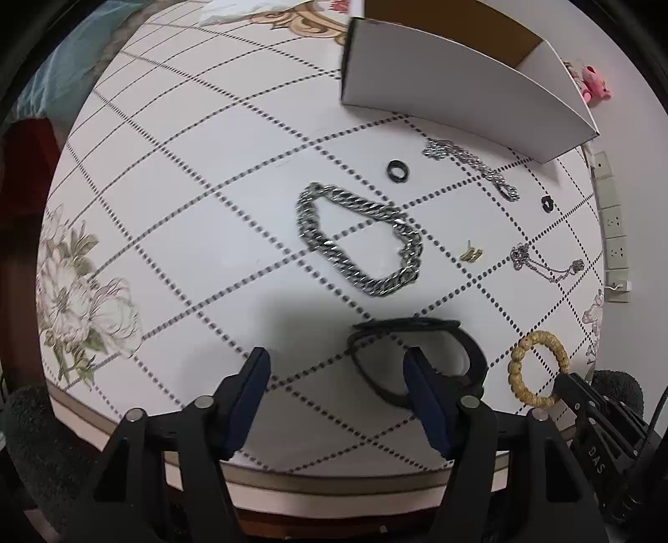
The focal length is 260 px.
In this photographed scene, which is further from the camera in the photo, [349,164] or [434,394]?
[349,164]

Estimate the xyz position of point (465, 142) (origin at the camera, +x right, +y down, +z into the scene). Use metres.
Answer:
(0.089, -0.098, 0.141)

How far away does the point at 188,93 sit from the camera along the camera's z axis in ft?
0.411

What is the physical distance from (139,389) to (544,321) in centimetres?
28.7

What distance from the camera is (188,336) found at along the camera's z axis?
0.124 meters

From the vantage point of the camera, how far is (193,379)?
0.404 ft

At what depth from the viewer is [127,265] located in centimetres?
12.0

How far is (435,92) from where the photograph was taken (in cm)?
11.0

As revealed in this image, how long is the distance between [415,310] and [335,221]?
0.064 m

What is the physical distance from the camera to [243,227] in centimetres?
12.8

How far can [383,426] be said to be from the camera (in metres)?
0.131

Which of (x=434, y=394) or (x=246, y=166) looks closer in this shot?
(x=434, y=394)

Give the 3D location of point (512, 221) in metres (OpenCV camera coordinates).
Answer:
(0.122, -0.043, 0.142)

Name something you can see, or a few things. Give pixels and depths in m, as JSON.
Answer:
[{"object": "black watch", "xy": [476, 363], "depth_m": 0.125}]

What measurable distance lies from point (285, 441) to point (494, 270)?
16.4 cm

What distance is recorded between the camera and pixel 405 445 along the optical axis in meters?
0.132

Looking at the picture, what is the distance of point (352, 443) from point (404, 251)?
0.115 metres
